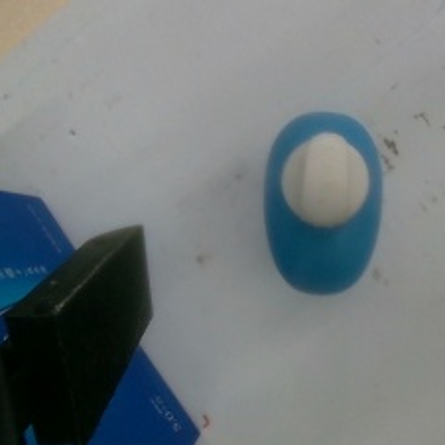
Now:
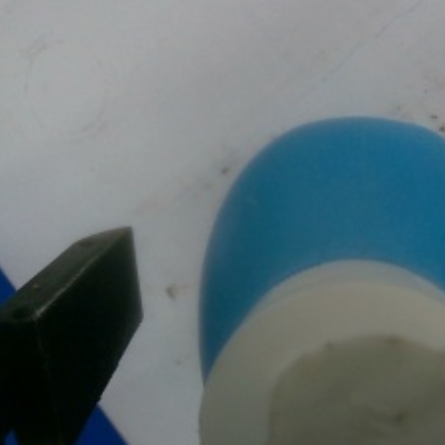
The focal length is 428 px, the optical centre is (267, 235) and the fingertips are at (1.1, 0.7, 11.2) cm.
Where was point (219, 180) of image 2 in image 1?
[235, 182]
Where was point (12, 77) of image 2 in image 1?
[95, 118]
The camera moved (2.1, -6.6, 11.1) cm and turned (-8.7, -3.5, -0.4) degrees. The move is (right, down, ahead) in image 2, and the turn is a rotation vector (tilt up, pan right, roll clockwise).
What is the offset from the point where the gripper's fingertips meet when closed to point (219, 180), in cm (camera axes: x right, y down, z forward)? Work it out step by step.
Match in image 1: (235, 182)
Lens distortion: small
Corrected for the turn = (235, 182) rotated by (8.7, 3.5, 0.4) degrees = (261, 114)
Disparity in y = 114 - 180 = -66 px
Pixels from centre = 114 - 235 = -121 px
Depth = (focal length × move down - pixels from centre × move ahead) / disparity = (428 × (-6.6) - (-121) × 11.1) / (-66) = (-2824.8 - (-1343.1)) / (-66) = -1481.7 / (-66) = 22.4 cm
Right of the camera = (x - centre x) × depth / focal length = (219 - 267) × 22.4 / 428 = -2.5 cm
Down from the camera = (y - centre y) × depth / focal length = (180 - 235) × 22.4 / 428 = -2.9 cm
From the fingertips = (right, down, depth) - fingertips = (-2.5, -2.9, 22.4) - (1.1, 0.7, 11.2) = (-3.6, -3.6, 11.2) cm
Would the fingertips close on that exact spot? no
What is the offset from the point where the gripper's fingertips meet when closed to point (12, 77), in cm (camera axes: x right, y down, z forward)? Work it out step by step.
Match in image 1: (95, 118)
Lens distortion: small
Corrected for the turn = (95, 118) rotated by (8.7, 3.5, 0.4) degrees = (117, 47)
Disparity in x = 117 - 12 = 105 px
Pixels from centre = 117 - 267 = -150 px
Depth = (focal length × move right - pixels from centre × move ahead) / disparity = (428 × 2.1 - (-150) × 11.1) / 105 = (898.8 - (-1665)) / 105 = 2563.8 / 105 = 24.4 cm
Right of the camera ≈ -14.7 cm
Down from the camera ≈ -9.1 cm
From the fingertips = (right, down, depth) - fingertips = (-14.7, -9.1, 24.4) - (1.1, 0.7, 11.2) = (-15.8, -9.8, 13.2) cm
Would the fingertips close on that exact spot? no
